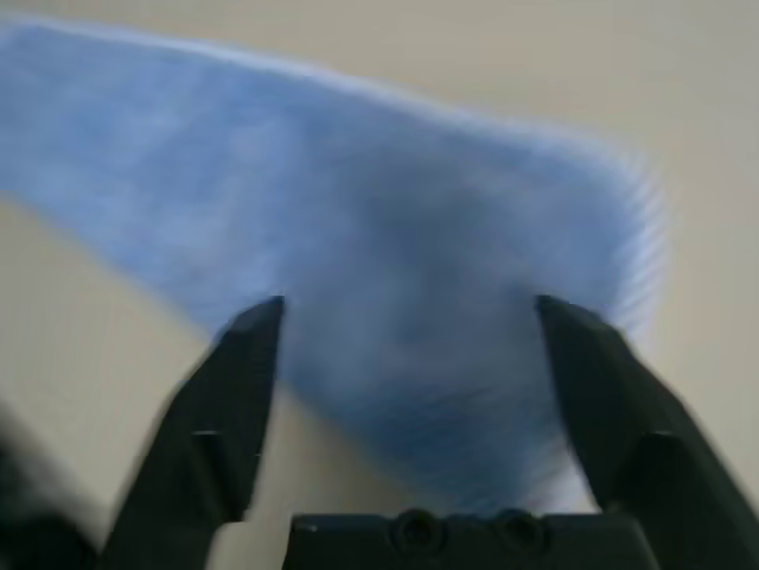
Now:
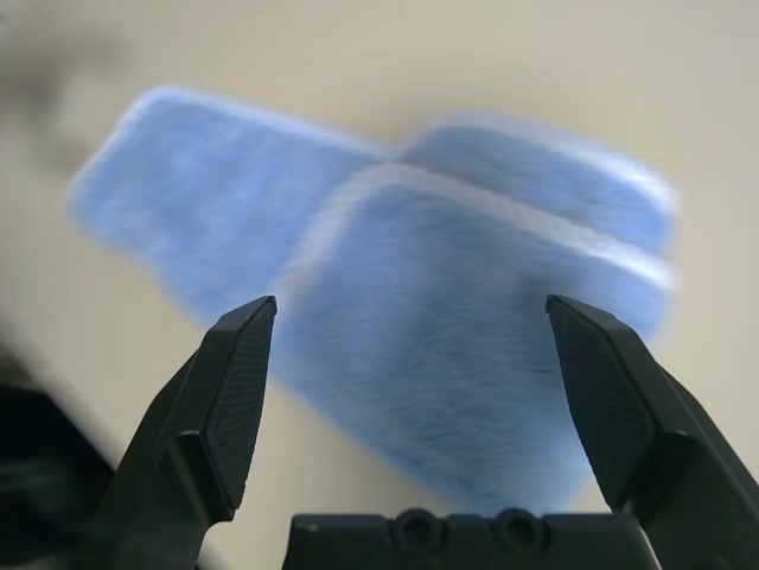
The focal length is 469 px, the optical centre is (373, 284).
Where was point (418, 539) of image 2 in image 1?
on the gripper
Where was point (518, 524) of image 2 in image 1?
on the gripper
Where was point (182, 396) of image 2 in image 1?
on the gripper
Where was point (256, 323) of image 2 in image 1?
on the gripper
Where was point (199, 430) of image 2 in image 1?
on the gripper
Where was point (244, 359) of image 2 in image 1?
on the gripper
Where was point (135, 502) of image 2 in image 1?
on the gripper
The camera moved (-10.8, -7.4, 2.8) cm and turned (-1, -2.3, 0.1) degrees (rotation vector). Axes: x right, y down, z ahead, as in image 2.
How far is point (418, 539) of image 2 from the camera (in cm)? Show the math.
In image 1: it moves with the camera, so can't triangulate
Depth ≈ 6.3 cm
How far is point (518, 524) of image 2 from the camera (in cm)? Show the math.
In image 1: it moves with the camera, so can't triangulate
Depth ≈ 6.4 cm
